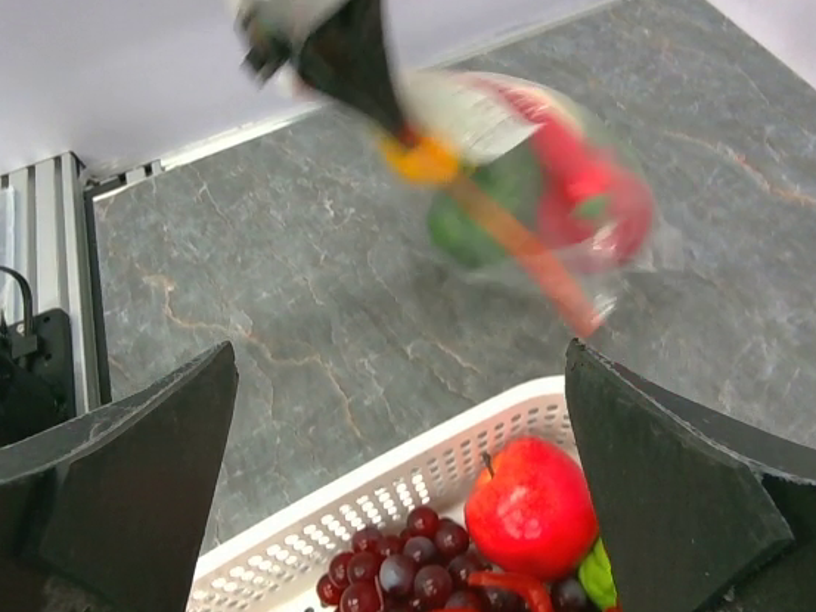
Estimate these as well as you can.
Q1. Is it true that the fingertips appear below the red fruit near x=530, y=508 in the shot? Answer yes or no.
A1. No.

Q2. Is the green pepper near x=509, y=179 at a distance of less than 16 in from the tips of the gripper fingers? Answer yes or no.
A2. yes

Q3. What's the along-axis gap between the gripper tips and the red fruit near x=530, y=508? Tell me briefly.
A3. About 1.1 in along the axis.

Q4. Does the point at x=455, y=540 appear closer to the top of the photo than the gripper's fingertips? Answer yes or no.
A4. No.

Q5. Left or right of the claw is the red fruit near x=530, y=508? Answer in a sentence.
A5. I'm going with right.

